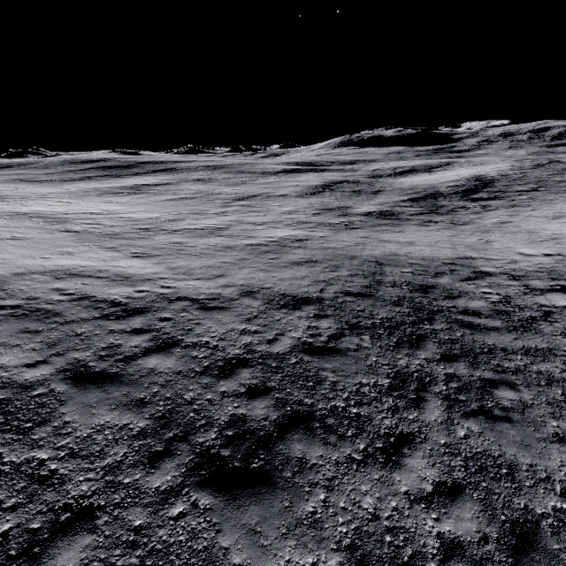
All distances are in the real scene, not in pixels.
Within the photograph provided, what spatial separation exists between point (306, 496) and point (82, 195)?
143ft

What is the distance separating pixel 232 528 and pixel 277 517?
28.8 inches

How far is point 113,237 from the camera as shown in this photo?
16.7 metres

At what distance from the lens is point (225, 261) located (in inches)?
559

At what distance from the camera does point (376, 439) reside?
5992 mm

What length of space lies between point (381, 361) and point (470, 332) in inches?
148

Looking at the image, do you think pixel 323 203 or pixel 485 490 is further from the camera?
pixel 323 203

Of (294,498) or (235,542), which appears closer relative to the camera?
(235,542)

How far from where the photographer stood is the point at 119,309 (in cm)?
928

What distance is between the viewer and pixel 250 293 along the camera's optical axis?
1135cm

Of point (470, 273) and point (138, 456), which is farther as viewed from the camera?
point (470, 273)

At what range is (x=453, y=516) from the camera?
4.82 meters

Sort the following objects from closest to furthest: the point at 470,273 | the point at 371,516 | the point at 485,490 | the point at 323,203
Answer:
the point at 371,516, the point at 485,490, the point at 470,273, the point at 323,203

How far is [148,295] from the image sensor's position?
10.3 m

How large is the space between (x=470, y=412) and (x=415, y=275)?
790 cm

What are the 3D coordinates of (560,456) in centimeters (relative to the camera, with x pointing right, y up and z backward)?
(575, -360, -587)

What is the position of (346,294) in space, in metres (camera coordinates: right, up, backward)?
(2.61, -0.46, -11.67)

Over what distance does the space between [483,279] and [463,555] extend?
11.9 m

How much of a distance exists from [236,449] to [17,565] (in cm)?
321

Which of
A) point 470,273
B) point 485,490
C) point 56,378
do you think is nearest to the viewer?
point 485,490

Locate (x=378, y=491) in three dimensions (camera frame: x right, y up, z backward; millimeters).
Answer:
(1726, -3746, -5090)

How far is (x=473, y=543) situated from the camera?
4508 millimetres

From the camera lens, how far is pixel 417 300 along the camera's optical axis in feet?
37.5
